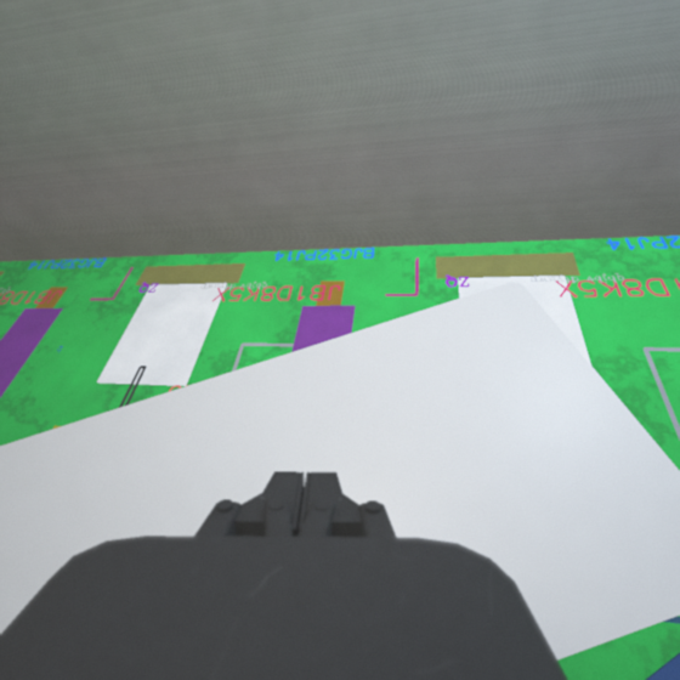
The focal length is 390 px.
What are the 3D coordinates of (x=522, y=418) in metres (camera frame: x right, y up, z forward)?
(0.135, -0.058, 0.286)

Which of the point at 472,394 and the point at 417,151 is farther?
the point at 417,151

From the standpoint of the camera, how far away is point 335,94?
1.556 ft

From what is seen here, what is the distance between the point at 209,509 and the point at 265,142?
1.548 ft

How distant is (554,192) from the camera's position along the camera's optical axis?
1.780 feet

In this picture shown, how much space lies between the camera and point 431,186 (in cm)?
55.8

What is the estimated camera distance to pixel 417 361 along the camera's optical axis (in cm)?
32.9

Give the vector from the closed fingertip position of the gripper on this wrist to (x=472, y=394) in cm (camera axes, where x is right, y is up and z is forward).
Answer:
(11.7, 1.0, 16.6)

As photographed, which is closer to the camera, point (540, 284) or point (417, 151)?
point (540, 284)

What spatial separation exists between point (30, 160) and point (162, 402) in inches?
21.17

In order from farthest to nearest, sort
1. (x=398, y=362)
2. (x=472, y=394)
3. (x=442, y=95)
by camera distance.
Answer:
(x=442, y=95) → (x=398, y=362) → (x=472, y=394)

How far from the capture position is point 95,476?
12.28 inches

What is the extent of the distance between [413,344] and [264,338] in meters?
0.14

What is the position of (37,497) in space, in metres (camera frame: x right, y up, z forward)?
(-0.243, -0.126, 0.309)

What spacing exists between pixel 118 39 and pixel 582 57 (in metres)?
0.53

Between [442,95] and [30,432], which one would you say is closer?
[30,432]

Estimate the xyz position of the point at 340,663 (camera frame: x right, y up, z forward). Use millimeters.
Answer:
(0, -45, 53)

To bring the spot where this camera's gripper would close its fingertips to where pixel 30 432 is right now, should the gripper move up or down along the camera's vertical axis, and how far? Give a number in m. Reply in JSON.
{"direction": "down", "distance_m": 0.031}

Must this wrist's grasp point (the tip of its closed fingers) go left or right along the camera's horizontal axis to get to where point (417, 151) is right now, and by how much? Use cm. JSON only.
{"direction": "right", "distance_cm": 11.6}

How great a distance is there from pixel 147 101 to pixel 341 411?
49.3 centimetres

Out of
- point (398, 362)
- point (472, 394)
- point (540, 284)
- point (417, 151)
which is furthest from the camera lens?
point (417, 151)

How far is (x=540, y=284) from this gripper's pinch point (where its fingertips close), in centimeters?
31.4

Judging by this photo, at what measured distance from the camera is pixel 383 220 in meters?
0.62

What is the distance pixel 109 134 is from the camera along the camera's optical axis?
0.55m

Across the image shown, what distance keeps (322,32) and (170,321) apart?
357 millimetres

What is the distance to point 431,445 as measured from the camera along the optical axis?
28.5cm

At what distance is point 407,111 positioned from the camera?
1.575 ft
